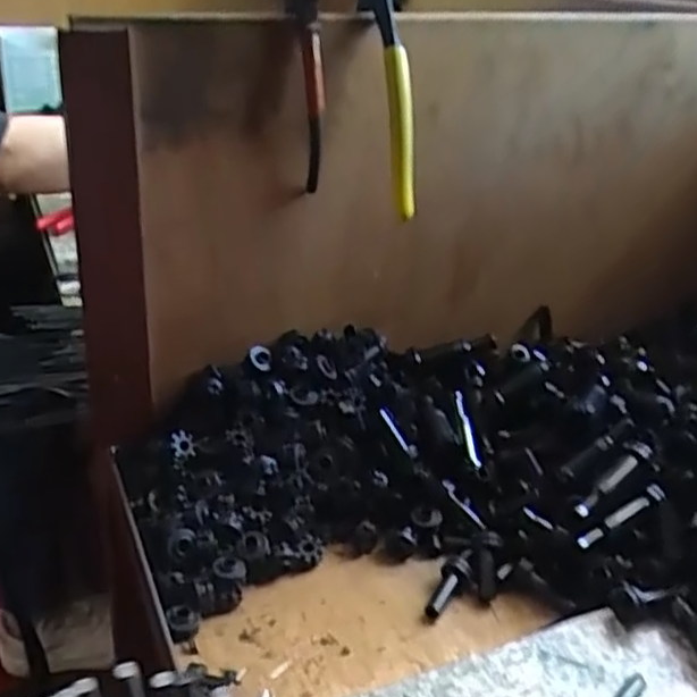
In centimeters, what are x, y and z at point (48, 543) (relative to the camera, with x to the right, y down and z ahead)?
(-44.1, 28.6, 114.6)

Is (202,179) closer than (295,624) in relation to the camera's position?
No

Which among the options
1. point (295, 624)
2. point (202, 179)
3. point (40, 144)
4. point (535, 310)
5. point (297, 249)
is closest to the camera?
point (295, 624)

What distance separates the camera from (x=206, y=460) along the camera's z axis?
499 mm

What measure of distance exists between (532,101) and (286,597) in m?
0.376

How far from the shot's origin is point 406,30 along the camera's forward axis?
0.491m

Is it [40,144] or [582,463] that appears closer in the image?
[582,463]

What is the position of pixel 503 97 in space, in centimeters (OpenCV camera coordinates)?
(10.7, -17.4, 55.1)

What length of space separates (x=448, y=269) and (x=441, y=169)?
0.075 metres

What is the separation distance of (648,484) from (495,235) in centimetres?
22.1

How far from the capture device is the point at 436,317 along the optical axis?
625 millimetres

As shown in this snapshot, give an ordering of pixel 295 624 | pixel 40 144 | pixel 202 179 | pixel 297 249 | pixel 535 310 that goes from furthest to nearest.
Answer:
pixel 40 144, pixel 535 310, pixel 297 249, pixel 202 179, pixel 295 624

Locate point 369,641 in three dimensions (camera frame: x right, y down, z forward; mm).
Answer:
(11, 161, 438)

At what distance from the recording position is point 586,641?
1.371 feet

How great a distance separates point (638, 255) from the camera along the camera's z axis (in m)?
0.702

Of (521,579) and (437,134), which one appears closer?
(521,579)

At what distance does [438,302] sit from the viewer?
610mm

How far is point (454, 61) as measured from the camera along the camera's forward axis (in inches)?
20.30

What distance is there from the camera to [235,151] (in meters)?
0.495

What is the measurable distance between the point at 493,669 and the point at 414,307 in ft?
0.917

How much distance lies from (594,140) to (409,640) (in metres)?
0.395

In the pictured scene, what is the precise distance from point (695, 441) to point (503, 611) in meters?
0.155

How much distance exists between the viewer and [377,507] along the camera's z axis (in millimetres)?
501
